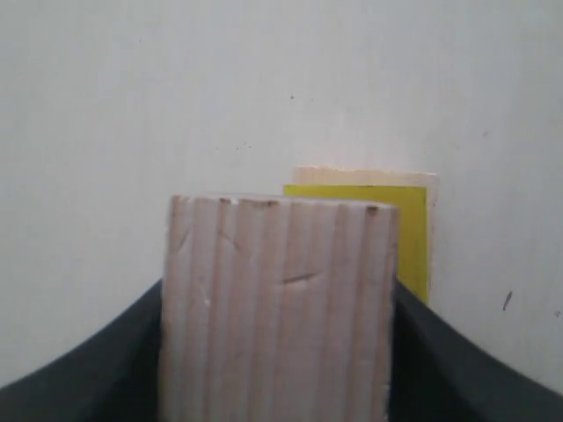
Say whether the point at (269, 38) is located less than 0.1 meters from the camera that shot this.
no
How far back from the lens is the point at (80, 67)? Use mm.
355 millimeters
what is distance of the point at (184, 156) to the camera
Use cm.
33.8 centimeters
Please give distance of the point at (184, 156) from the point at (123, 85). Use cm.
7.7 centimeters
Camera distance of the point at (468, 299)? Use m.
0.301 meters
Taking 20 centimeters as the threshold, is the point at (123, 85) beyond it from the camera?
yes
